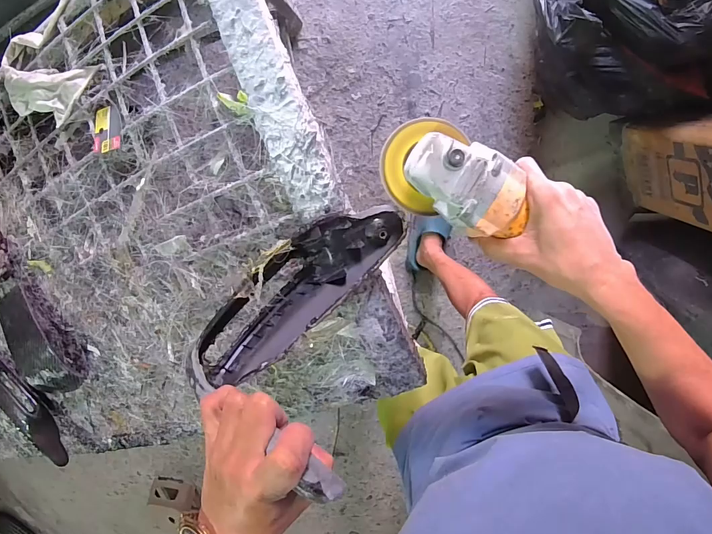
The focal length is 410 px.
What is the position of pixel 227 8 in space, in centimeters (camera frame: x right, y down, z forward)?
(-13.3, -24.4, 32.6)

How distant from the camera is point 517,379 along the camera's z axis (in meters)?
0.543

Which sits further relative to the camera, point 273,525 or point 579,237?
point 579,237

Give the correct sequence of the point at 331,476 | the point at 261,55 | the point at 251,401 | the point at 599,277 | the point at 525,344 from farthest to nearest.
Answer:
the point at 525,344 > the point at 261,55 > the point at 599,277 > the point at 251,401 > the point at 331,476

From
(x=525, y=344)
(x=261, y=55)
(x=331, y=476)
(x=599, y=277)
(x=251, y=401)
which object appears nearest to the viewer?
(x=331, y=476)

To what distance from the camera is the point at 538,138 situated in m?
1.193

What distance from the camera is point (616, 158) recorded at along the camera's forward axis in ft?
3.961

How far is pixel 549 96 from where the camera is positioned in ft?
3.715

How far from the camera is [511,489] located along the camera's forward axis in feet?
0.988

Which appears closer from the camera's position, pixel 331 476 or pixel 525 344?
pixel 331 476

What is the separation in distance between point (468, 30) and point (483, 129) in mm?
325

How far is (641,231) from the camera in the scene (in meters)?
1.224

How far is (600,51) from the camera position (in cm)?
79.4

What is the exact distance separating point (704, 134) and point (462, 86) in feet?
2.437

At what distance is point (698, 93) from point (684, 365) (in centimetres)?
110.9

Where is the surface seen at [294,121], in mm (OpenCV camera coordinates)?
(-60, -135, 367)

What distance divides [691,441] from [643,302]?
167 mm

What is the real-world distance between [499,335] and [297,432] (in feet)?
1.847

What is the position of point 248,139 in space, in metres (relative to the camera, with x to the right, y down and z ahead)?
(-0.108, -0.123, 0.382)

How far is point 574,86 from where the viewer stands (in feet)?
3.386

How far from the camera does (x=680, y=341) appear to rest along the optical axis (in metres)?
0.264

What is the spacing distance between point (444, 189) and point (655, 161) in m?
1.091
